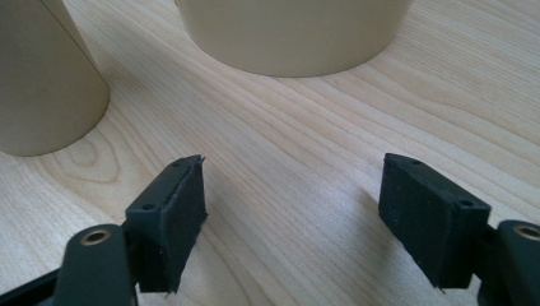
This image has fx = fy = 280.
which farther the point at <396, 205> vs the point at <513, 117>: the point at <513, 117>
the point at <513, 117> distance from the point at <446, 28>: 0.066 m
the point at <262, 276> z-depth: 0.094 m
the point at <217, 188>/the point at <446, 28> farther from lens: the point at <446, 28>
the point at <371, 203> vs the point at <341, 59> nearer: the point at <371, 203>
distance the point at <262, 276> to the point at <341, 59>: 0.104 m
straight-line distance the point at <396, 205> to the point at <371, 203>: 0.027 m
